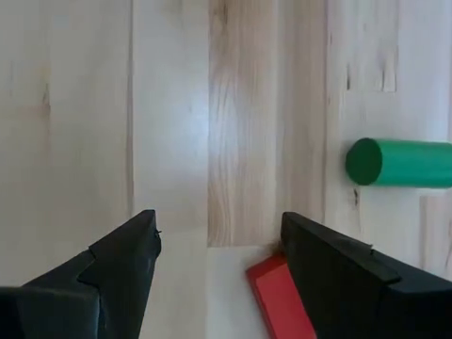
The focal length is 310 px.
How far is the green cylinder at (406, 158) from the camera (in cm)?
18.9
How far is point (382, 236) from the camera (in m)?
0.209
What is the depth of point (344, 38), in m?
0.196
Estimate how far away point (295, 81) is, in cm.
19.0
